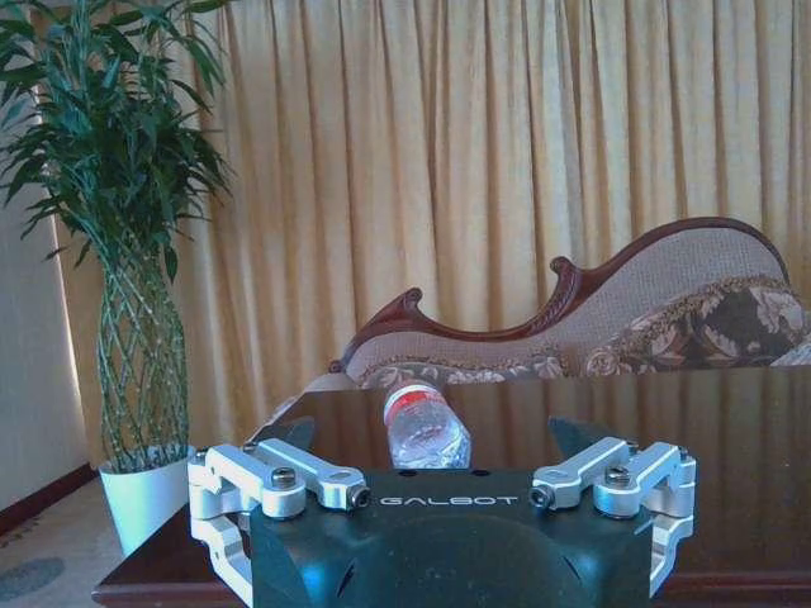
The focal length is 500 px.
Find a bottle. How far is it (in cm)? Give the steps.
Position in the image: (426, 426)
Edges: (385, 426), (464, 426)
Apparent size = 464 - 385 = 79 px
Actual size ≈ 6.8 cm
Depth = focal length · actual size / apparent size = 500 · 6.8 / 79 = 43.0 cm
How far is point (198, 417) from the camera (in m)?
2.527
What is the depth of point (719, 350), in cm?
154.1
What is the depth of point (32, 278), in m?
2.335
